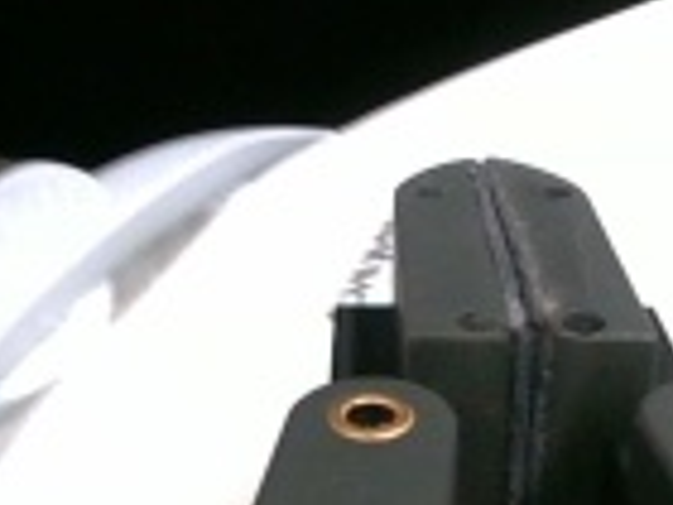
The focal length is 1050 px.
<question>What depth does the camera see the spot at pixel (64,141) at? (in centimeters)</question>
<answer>152.3 centimeters</answer>
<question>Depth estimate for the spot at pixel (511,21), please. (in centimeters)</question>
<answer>127.2 centimeters</answer>
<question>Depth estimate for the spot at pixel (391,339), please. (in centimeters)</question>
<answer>9.1 centimeters</answer>
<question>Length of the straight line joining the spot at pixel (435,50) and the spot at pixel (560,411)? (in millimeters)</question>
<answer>1267 millimeters</answer>
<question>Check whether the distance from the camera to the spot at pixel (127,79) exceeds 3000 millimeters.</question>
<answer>no</answer>
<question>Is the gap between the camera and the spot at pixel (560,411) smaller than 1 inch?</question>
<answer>no</answer>
